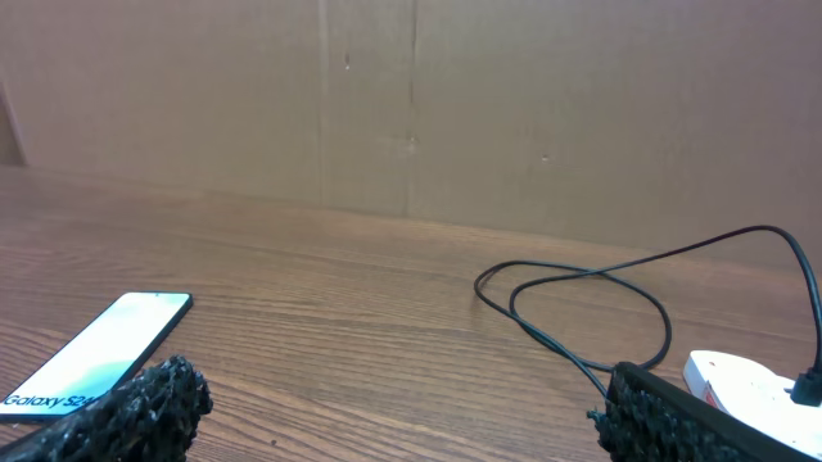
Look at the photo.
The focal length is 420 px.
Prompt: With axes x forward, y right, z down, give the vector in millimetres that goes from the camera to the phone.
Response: (354, -260, 109)

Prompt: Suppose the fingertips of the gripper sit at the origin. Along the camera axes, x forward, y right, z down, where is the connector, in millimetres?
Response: (176, 259, 69)

